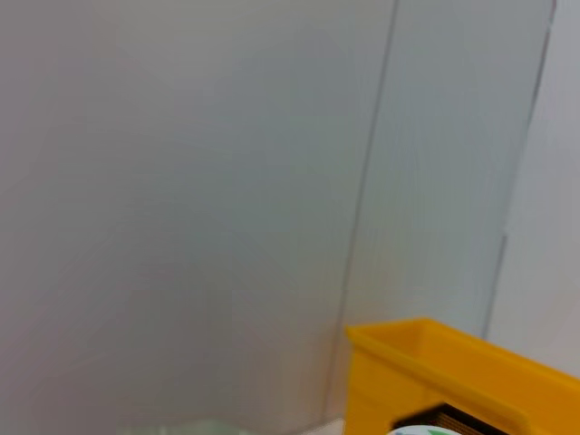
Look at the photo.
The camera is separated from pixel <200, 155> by 0.408 m.
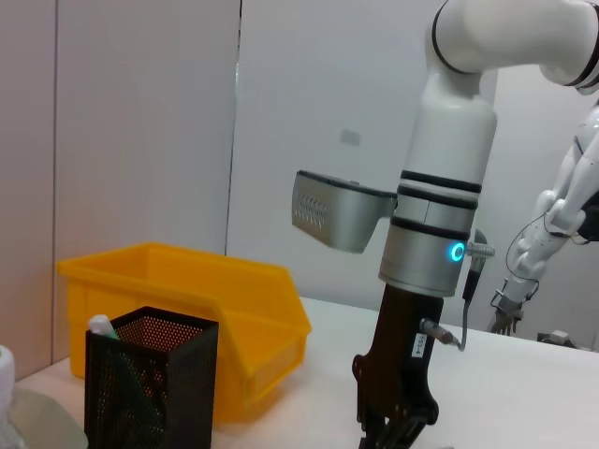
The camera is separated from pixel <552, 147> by 2.280 m.
